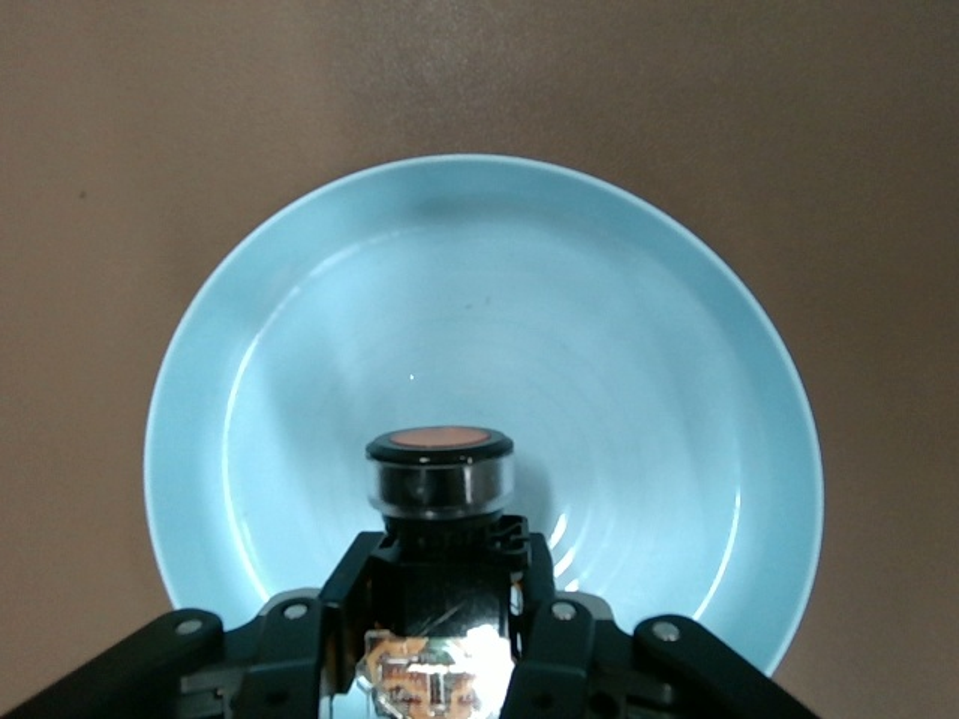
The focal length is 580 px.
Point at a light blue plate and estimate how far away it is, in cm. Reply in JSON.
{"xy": [511, 295], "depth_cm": 16.4}
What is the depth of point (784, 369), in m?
0.148
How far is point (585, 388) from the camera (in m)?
0.165
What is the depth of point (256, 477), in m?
0.177
